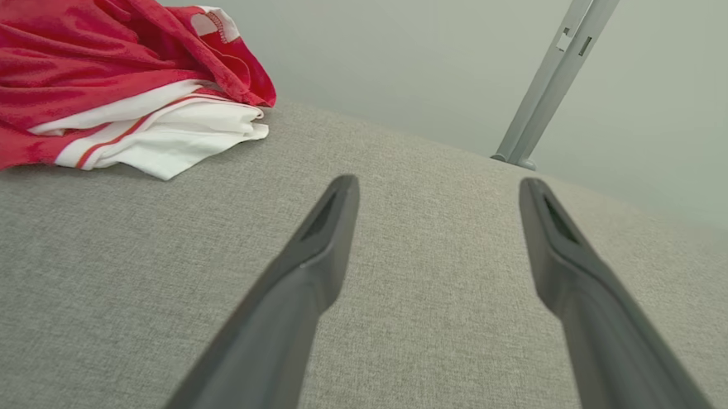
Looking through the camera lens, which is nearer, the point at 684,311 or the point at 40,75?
the point at 40,75

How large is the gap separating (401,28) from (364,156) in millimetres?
365

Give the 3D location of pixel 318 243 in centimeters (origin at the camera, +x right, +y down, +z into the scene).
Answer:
(-0.9, 0.8, 8.3)

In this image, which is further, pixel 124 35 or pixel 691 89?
pixel 691 89

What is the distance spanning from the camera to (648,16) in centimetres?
58.2

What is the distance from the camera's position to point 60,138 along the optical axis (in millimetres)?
268

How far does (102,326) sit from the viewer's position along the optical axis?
20.8cm

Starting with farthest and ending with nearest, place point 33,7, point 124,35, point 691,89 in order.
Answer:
point 691,89, point 124,35, point 33,7

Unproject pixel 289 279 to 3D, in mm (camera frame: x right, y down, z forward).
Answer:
(-13, 13, 77)

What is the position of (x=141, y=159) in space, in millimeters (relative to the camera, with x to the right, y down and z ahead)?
(-144, -30, 280)

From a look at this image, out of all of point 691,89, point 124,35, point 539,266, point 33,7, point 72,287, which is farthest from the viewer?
point 691,89

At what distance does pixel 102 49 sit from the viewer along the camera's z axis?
0.917 feet

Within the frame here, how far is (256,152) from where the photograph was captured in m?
0.337

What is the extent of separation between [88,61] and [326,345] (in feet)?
0.785

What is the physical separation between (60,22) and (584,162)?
804 millimetres

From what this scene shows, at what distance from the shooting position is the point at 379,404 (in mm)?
208

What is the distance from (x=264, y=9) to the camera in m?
0.648

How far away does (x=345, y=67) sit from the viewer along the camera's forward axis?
0.692 meters

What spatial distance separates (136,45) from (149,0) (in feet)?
0.121

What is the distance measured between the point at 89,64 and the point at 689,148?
3.047 feet

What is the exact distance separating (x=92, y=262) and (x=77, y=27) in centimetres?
15.4

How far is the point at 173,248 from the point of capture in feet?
0.817

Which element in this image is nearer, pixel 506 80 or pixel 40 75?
pixel 40 75
